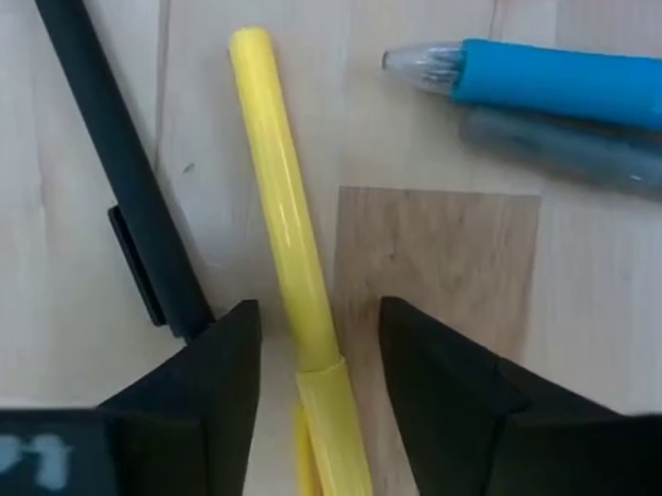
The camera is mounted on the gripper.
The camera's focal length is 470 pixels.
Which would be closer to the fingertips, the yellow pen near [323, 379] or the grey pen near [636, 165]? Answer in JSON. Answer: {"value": "yellow pen"}
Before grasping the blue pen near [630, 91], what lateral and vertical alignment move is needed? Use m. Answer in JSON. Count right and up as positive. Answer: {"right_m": 0.057, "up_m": 0.052}
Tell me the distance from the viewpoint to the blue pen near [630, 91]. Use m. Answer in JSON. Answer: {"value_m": 0.089}
